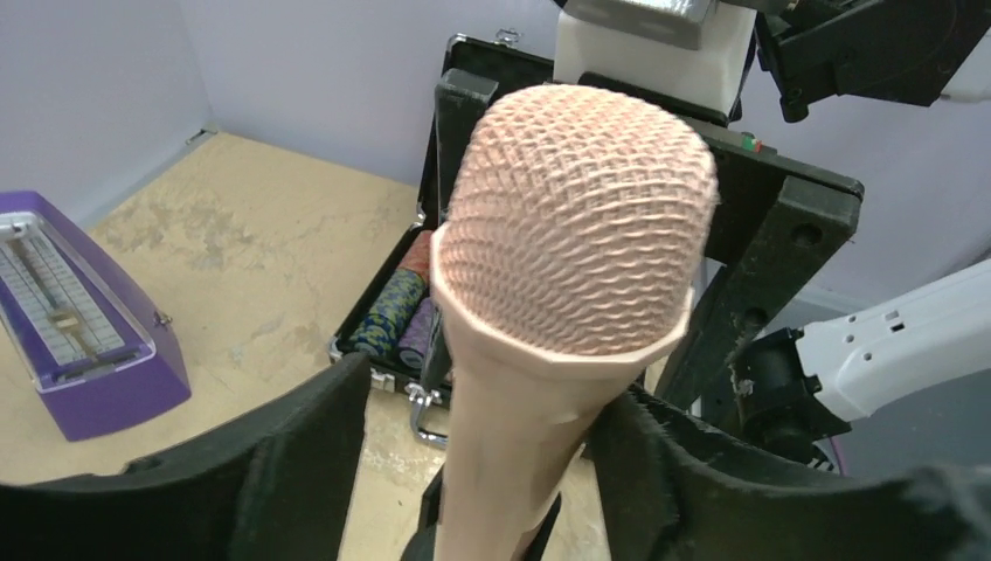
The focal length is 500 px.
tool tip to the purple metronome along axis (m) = 0.147
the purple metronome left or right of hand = left
